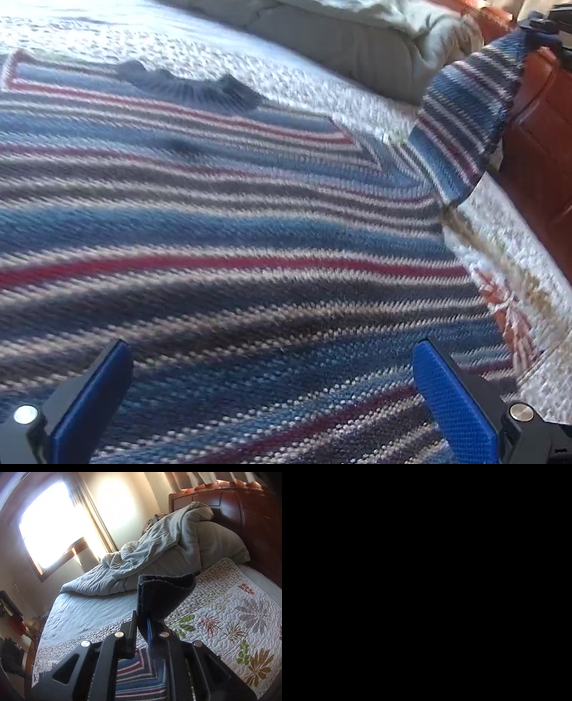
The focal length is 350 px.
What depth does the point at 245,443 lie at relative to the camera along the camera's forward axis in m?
0.129

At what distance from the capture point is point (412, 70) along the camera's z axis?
74.0cm

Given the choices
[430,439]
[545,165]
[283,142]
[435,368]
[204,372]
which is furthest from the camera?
[545,165]

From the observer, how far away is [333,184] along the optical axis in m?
0.319

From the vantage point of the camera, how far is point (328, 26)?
0.685 m

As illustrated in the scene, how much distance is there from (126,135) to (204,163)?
6.2cm

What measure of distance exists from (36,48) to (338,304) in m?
0.410

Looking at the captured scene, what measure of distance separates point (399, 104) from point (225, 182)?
0.647m

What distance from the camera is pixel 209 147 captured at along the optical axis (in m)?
0.266

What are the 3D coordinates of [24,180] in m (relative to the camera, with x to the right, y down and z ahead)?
(-0.142, -0.030, 0.149)

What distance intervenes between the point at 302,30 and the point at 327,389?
0.749m

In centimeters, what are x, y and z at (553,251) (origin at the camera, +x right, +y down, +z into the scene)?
(77.5, 5.1, 78.9)

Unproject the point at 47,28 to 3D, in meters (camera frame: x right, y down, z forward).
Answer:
(-0.321, -0.282, 0.331)

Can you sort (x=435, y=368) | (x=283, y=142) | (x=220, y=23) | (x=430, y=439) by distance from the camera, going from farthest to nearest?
1. (x=220, y=23)
2. (x=283, y=142)
3. (x=430, y=439)
4. (x=435, y=368)

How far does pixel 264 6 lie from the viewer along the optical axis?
657mm

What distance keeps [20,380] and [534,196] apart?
1148 millimetres

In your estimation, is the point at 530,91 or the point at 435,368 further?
the point at 530,91

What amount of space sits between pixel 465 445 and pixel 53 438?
0.319ft

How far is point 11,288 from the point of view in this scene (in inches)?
4.45

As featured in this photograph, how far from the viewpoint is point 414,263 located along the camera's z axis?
291 mm

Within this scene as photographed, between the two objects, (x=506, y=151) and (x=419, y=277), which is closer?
(x=419, y=277)

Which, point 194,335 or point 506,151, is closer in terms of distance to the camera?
point 194,335

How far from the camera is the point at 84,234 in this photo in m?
0.152
